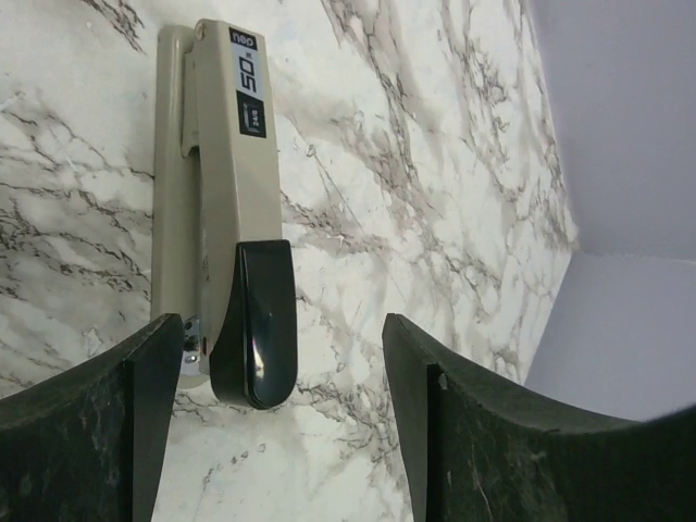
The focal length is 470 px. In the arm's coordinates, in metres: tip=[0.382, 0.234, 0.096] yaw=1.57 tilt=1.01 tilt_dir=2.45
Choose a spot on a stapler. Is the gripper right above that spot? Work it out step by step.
Stapler: pixel (223, 283)
Spot straight below the gripper: (232, 309)
Gap right in the image: about 0.001 m
Gap up in the image: about 0.008 m
Image right, in the arm's axes = (cos(yaw), sin(yaw)) = (cos(1.57), sin(1.57)) = (0.001, 1.000)
Image up, in the arm's axes = (-sin(yaw), cos(yaw)) = (-1.000, 0.001)
Move = gap right * image right + gap up * image up = 0.001 * (0.001, 1.000) + 0.008 * (-1.000, 0.001) = (-0.008, 0.001) m
Target = tip + move = (0.382, 0.234) + (-0.008, 0.001) = (0.374, 0.235) m
Length of the move = sqrt((-0.008)^2 + 0.001^2) = 0.008 m
Lined up (within 0.02 m)? 0.008 < 0.02, so yes
